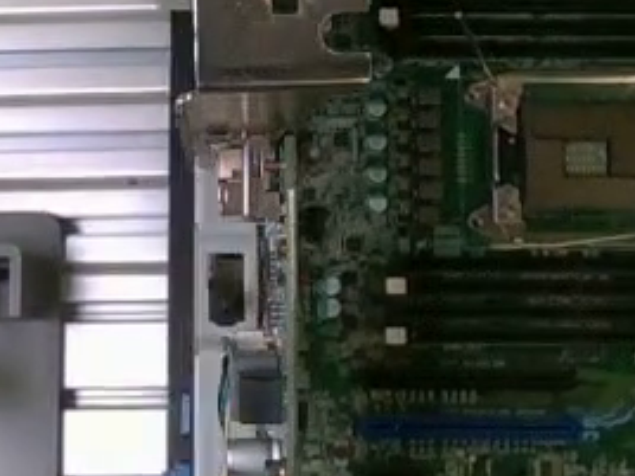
Depth of the surface at (183, 221) from the viewer (inches)? 16.0 inches
From this vantage point, how far off is the surface at (603, 375) (inches)? 16.4 inches
Report the depth value at the surface at (323, 190). Use inches. 16.3 inches
Does the surface at (477, 280) fall at a range of less than 9 inches from the camera? No
